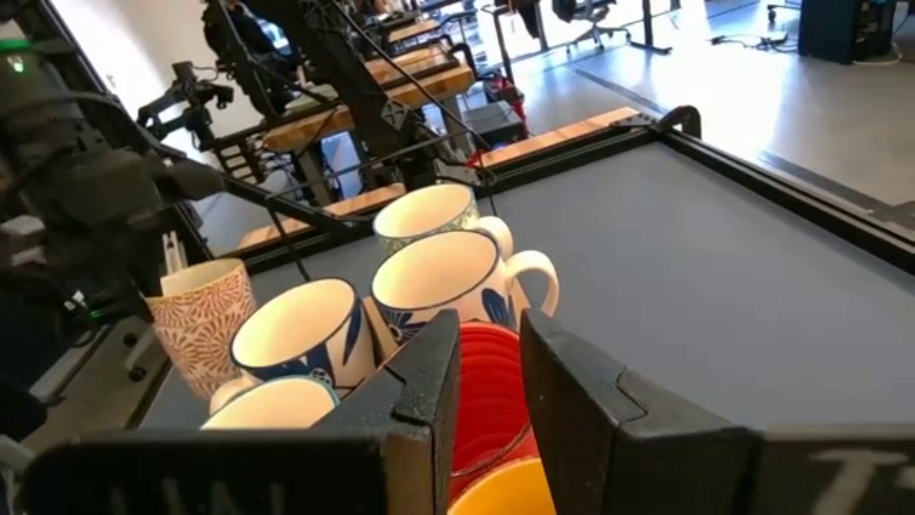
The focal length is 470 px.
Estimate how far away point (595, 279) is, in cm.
47.8
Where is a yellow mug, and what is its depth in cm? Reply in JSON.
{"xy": [512, 491], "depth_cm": 17.5}
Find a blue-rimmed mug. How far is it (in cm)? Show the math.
Location: (449, 272)
Opposite edges: (372, 294), (555, 271)
Apparent span = √((555 - 372)² + (294 - 271)²) = 184 px
Real span ≈ 11.7 cm
Distance from the camera = focal length · real span / apparent span = 470 · 11.7 / 184 = 29.9 cm
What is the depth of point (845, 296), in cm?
36.7
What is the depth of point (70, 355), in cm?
230.4
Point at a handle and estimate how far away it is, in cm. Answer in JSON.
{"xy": [529, 259], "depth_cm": 29.6}
